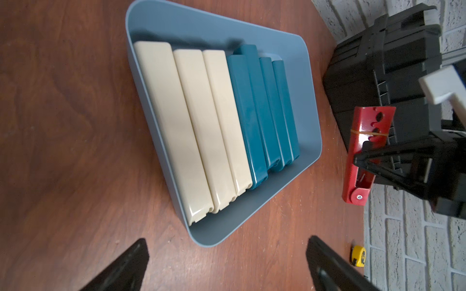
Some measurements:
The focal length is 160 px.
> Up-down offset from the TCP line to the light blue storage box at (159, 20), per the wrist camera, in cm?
A correction of 11.5 cm up.
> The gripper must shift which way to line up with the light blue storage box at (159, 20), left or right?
Left, judging by the image.
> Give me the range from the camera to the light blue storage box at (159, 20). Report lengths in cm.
Somewhere near 13.6 cm.
